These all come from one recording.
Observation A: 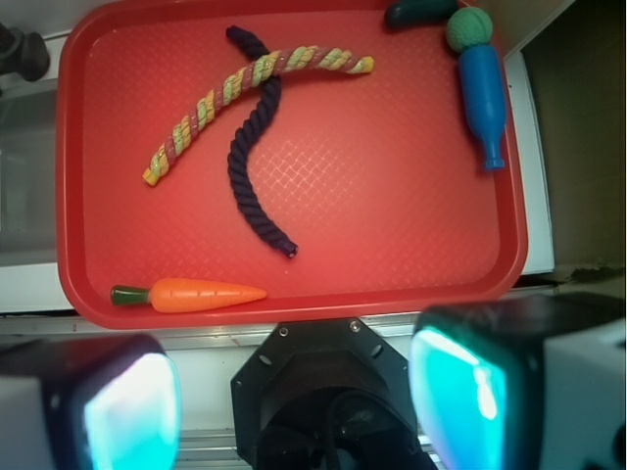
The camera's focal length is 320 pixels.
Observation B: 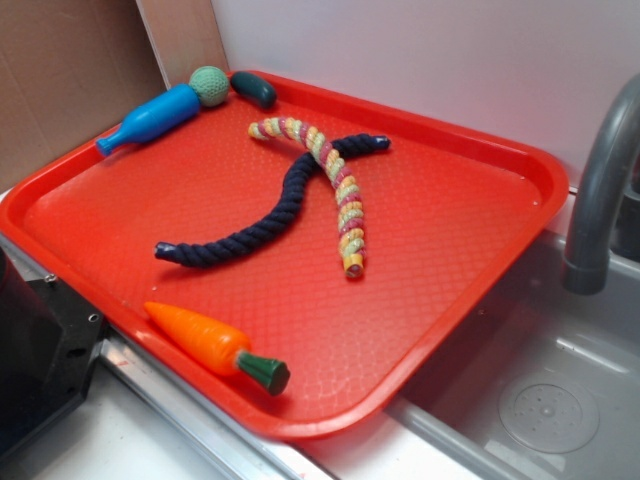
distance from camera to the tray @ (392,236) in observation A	12 in.
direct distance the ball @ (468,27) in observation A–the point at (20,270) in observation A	19 in.
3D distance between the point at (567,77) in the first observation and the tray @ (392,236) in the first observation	8 in.
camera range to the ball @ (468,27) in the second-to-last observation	11 in.
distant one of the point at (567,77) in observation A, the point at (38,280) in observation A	The point at (38,280) in observation A.
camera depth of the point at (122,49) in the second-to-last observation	12 in.
